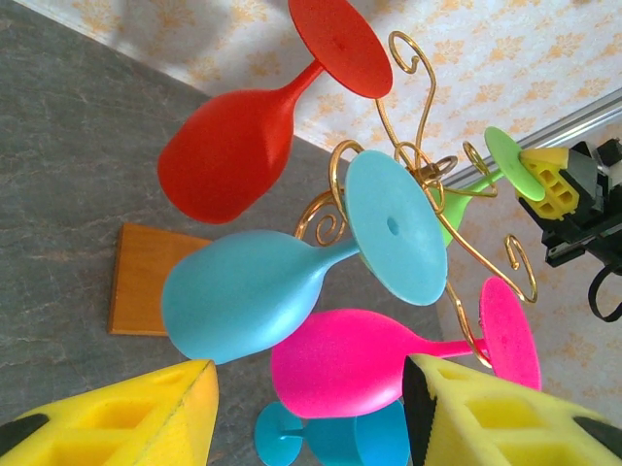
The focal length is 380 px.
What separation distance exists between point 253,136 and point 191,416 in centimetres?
19.7

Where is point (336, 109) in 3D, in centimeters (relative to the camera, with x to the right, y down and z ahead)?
(5.5, -22.4, 68.6)

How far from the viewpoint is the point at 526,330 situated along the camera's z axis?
0.779 ft

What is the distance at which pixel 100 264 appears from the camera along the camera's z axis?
1.348 feet

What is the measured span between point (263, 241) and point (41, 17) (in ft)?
1.573

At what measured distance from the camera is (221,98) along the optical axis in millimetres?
258

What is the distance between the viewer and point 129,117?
1.647 ft

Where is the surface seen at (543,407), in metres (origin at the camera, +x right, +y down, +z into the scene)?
(0.041, 0.030, 0.065)

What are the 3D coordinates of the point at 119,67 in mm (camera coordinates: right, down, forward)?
(-257, -229, 520)

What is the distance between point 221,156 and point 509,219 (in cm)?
76.4

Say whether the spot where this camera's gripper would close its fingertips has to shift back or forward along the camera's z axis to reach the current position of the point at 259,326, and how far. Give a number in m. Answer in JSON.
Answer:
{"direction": "forward", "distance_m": 0.123}

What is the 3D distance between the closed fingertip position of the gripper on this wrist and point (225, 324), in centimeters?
13.6

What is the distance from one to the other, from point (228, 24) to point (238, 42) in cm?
3.0

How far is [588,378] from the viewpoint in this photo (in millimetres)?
666

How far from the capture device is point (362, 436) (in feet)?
1.325

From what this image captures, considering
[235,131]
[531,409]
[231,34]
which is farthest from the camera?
[231,34]

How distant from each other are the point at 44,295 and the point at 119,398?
367 millimetres

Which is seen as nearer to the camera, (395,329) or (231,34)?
(395,329)

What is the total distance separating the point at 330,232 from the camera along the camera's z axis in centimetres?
68.1

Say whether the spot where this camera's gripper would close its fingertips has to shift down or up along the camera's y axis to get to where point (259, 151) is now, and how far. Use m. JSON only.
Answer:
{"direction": "up", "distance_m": 0.089}

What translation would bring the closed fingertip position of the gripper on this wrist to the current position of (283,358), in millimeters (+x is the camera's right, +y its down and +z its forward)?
(-19, 61, 198)

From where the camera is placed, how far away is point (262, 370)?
19.50 inches

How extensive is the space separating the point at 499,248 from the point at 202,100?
675mm

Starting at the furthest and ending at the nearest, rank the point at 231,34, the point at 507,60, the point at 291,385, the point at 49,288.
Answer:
the point at 507,60
the point at 231,34
the point at 49,288
the point at 291,385

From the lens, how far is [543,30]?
22.56 inches

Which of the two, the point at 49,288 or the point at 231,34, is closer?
the point at 49,288

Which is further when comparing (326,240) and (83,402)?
(326,240)
